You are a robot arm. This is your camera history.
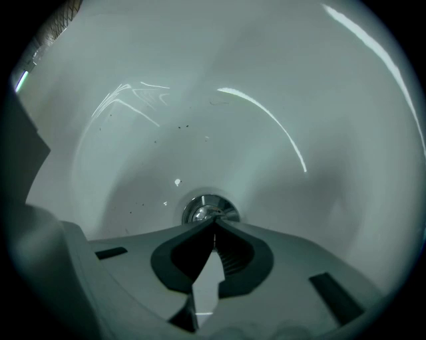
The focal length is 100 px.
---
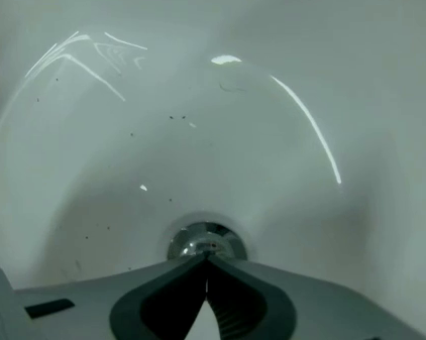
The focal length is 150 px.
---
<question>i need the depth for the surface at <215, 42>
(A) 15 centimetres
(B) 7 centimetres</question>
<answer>(A)</answer>
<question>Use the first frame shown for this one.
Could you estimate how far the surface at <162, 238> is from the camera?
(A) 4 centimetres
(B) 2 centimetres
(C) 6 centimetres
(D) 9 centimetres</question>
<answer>(C)</answer>
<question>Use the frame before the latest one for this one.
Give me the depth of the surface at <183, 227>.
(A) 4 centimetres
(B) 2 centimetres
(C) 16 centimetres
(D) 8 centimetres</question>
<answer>(D)</answer>
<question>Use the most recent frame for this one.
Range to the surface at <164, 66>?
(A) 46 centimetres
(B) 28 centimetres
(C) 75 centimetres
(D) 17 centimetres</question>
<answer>(D)</answer>
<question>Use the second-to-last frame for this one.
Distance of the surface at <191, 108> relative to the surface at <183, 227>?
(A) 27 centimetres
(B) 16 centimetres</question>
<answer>(B)</answer>
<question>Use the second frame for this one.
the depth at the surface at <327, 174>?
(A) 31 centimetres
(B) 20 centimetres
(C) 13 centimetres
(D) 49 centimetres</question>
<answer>(C)</answer>
